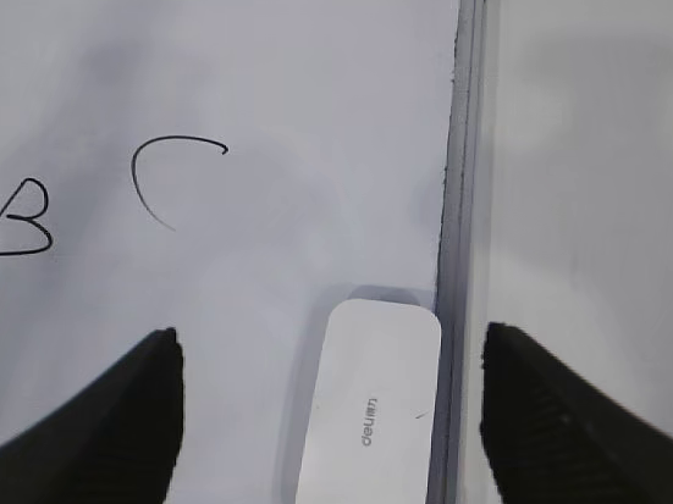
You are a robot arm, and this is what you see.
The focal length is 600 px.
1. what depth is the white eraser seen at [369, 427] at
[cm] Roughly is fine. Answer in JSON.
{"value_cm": 30}
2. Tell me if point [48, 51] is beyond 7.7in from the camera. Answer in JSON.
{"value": true}
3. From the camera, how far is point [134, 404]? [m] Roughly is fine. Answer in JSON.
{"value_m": 0.09}
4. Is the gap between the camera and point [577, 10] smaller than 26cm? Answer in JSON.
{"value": false}
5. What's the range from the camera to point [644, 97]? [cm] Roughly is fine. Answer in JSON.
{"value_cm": 39}
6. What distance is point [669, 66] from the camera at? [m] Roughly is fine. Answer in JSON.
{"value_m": 0.39}
